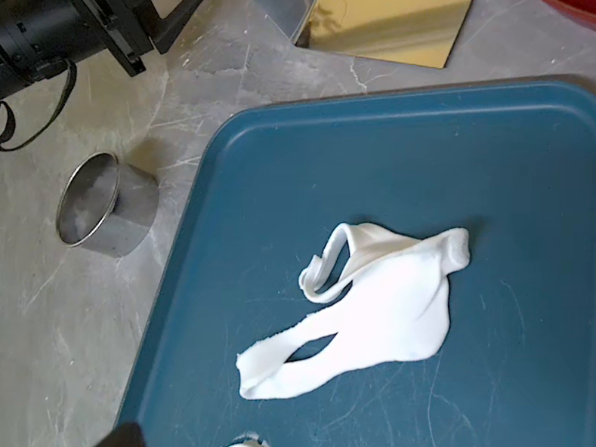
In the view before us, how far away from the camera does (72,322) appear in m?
0.43

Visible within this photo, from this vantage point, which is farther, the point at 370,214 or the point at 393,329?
the point at 370,214

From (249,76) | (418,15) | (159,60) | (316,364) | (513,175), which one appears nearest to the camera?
(513,175)

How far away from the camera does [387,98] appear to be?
0.28 metres

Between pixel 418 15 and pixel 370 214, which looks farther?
pixel 418 15

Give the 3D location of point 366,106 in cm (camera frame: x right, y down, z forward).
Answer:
(4.3, -6.5, 29.5)

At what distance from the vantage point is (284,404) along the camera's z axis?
27.7 cm

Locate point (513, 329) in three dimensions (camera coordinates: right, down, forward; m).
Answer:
(0.093, 0.042, 0.212)

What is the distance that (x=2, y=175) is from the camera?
607 millimetres

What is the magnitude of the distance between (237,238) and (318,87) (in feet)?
0.35

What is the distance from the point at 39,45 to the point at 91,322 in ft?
0.61

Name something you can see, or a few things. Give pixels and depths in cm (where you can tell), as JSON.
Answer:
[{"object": "steel ring cup", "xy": [106, 207]}, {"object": "ragged dough scrap", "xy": [372, 309], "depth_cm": 24.9}]

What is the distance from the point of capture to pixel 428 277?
0.23 meters

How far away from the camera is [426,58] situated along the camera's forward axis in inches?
11.38

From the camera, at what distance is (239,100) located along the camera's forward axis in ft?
1.28

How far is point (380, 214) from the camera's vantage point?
10.78 inches

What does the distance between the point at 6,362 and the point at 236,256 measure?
25.3cm

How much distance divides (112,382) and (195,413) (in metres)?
0.09
